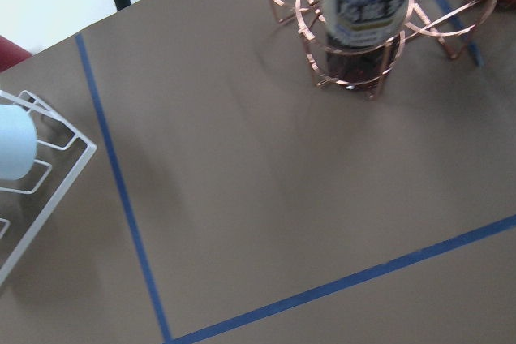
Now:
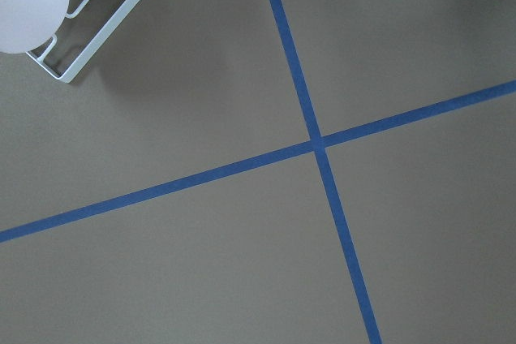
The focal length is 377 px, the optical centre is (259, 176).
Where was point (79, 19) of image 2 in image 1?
out of view
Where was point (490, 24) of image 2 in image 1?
[303, 232]
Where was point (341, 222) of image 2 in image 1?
out of view
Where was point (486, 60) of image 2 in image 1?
[302, 264]
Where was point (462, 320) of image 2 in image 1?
out of view
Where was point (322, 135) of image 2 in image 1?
[173, 337]
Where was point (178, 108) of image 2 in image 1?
[65, 317]
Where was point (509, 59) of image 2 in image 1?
[322, 262]
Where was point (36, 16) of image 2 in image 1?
out of view
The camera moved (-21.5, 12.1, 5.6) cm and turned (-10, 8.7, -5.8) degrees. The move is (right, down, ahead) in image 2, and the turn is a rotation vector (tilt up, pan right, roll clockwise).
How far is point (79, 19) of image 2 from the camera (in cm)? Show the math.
Same point in image 1: out of view, so can't triangulate
Depth ≈ 34.7 cm
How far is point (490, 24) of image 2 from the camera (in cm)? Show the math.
Same point in image 1: (303, 232)
Lens distortion: small
Without the rotation = (303, 232) rotated by (10, -8.7, 5.8) degrees = (243, 167)
Shift in x = 243 - 490 = -247 px
Pixels from centre = 243 - 259 = -16 px
Depth = (focal length · move right - pixels from centre · move ahead) / shift = (377 · (-21.5) - (-16) · 5.6) / (-247) = (-8105.5 - (-89.6)) / (-247) = -8015.9 / (-247) = 32.5 cm
